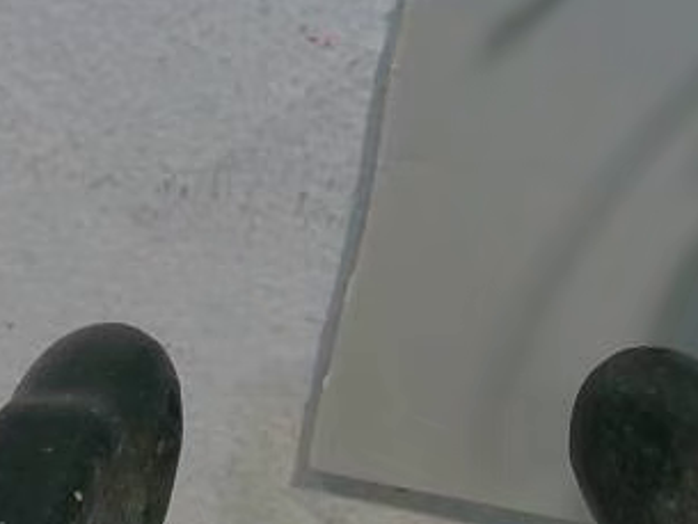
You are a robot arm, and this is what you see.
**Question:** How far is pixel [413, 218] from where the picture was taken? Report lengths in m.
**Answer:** Roughly 0.223 meters

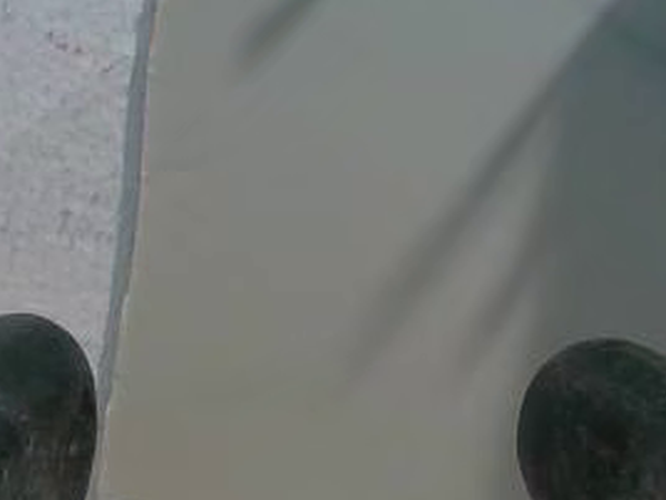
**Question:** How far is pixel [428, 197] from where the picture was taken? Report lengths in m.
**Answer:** Roughly 0.226 meters

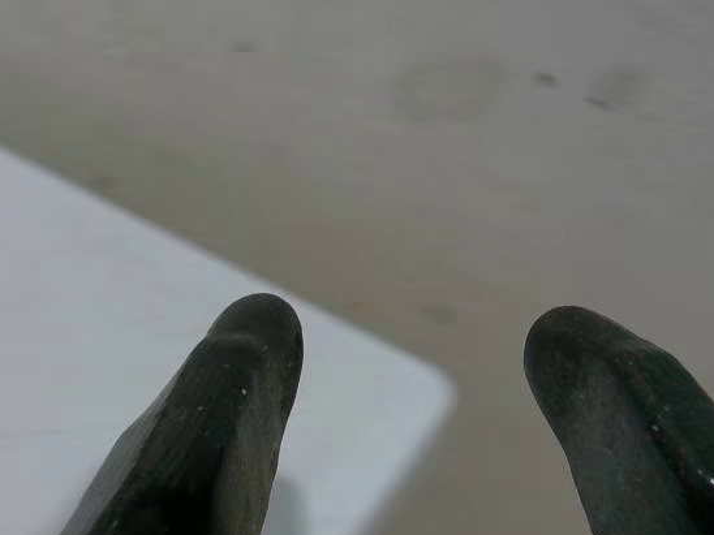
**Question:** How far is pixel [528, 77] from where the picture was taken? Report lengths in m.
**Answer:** Roughly 0.328 meters

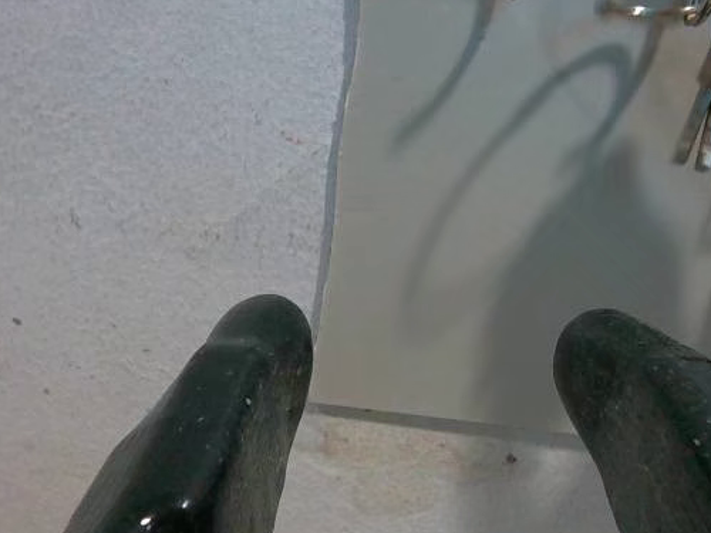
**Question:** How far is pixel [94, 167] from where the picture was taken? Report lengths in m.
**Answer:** Roughly 0.224 meters

